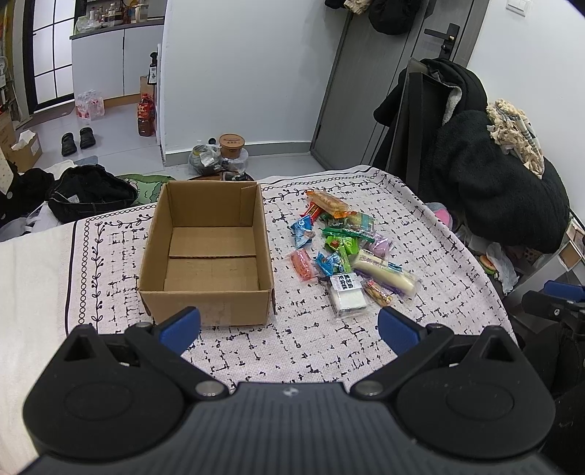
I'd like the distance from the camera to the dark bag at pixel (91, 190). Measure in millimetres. 848
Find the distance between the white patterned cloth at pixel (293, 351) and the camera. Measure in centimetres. 33.9
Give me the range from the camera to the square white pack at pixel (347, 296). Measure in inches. 15.6
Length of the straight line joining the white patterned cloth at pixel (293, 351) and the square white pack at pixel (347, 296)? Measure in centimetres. 11.9
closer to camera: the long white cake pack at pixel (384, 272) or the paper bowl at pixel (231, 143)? long white cake pack
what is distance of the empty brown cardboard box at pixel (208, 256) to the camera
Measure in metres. 0.420
